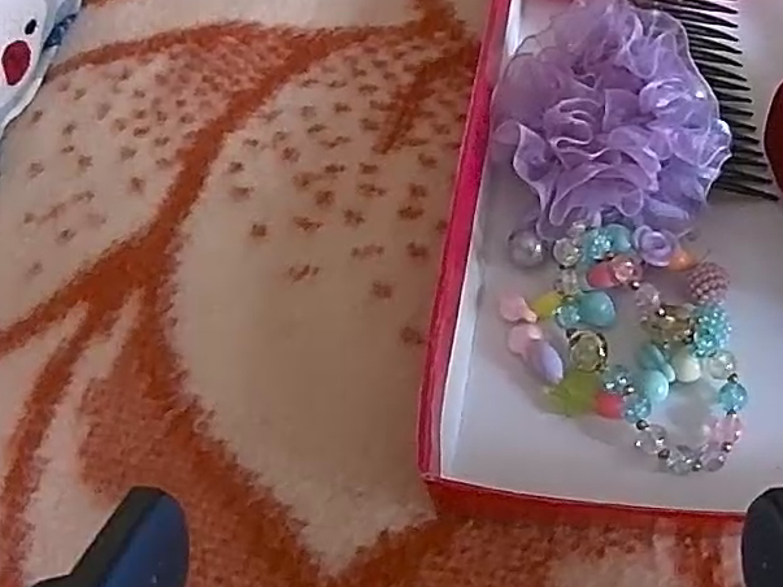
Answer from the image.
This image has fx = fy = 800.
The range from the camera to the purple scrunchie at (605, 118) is 9 in.
